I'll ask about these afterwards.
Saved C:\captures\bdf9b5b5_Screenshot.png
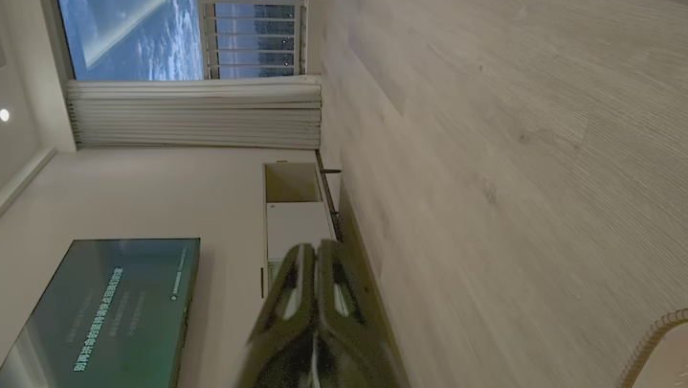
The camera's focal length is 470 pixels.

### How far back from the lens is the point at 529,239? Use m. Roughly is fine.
0.9

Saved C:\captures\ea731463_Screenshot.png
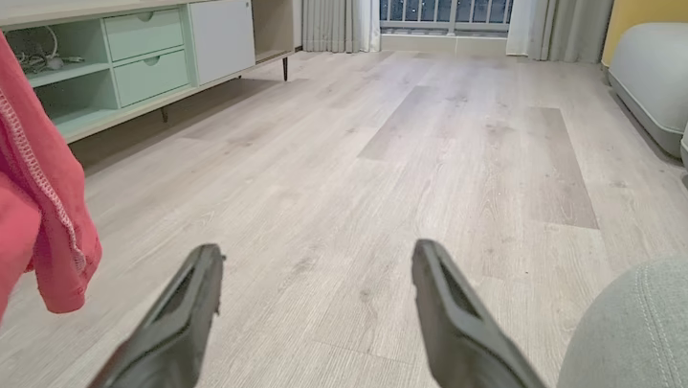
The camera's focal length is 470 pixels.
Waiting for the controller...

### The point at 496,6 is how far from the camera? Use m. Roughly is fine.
3.5

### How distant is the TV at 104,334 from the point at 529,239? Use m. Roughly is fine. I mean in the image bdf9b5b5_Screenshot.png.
1.8

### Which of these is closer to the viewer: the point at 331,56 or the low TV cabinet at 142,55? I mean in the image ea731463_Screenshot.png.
low TV cabinet at 142,55

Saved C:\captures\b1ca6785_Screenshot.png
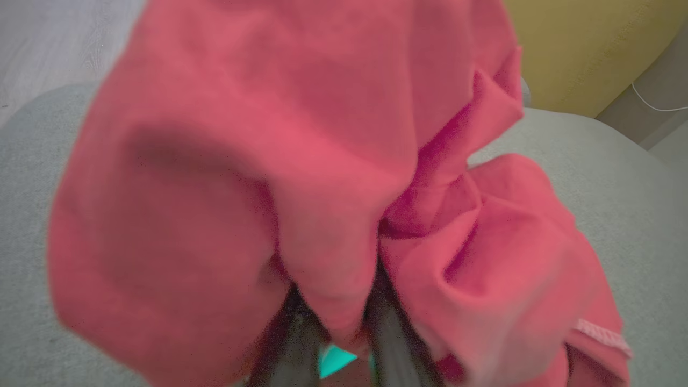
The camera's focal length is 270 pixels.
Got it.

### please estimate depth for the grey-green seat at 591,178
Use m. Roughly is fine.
0.3

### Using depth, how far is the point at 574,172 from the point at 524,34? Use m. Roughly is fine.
0.6

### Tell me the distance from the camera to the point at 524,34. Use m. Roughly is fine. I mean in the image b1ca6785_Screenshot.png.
0.7

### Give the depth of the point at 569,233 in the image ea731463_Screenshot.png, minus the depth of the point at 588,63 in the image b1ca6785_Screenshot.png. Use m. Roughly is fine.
0.6

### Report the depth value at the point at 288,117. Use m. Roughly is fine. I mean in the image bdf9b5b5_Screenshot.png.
3.7

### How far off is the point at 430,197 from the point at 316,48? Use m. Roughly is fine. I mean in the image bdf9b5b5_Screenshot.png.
2.5

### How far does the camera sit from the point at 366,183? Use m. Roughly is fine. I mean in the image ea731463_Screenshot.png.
1.4

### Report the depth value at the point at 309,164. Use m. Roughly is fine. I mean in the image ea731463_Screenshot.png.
1.6

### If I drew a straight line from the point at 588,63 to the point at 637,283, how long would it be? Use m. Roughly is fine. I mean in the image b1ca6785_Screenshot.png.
0.7

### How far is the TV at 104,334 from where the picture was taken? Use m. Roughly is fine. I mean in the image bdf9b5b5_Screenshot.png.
1.9

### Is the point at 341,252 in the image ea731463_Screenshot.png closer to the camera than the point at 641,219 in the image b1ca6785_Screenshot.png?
No

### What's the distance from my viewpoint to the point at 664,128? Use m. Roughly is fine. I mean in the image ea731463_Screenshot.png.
1.6

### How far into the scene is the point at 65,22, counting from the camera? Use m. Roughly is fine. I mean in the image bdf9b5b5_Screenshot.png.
3.4

